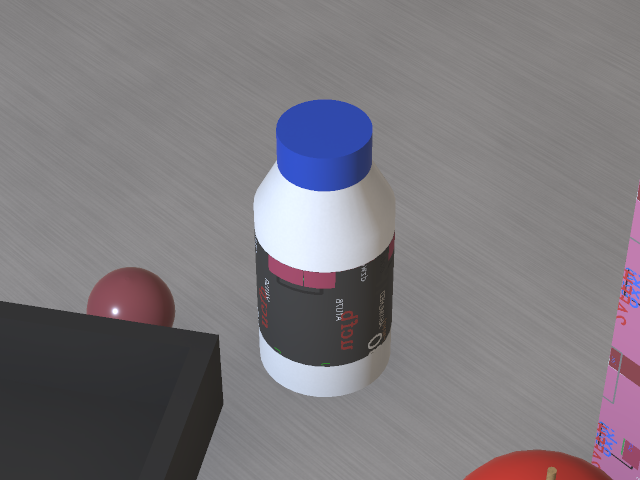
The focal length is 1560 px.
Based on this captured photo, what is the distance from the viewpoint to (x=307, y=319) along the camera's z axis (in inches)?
19.98

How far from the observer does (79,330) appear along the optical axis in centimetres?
50.9

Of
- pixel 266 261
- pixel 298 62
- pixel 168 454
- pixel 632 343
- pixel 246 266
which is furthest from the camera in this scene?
pixel 298 62

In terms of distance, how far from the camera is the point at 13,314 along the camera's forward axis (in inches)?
20.26

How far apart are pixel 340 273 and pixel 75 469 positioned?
107mm

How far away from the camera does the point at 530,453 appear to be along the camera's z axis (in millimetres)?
445

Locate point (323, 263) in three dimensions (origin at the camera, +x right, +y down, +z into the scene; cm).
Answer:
(0.1, 0.7, 49.0)

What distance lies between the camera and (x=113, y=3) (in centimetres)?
71.3

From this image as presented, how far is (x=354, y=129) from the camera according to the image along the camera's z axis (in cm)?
48.3

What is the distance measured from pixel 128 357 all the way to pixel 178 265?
0.075 meters

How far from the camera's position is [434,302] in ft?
1.856

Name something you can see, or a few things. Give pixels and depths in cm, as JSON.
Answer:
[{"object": "bottle", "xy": [324, 253], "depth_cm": 48.7}]

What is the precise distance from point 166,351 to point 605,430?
0.469 ft

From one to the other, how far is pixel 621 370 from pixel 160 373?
155 millimetres

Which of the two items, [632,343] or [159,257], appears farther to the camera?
[159,257]

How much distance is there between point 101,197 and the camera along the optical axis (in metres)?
0.611

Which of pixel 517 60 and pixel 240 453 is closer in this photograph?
pixel 240 453

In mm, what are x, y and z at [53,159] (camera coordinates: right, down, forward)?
(-107, -32, 628)
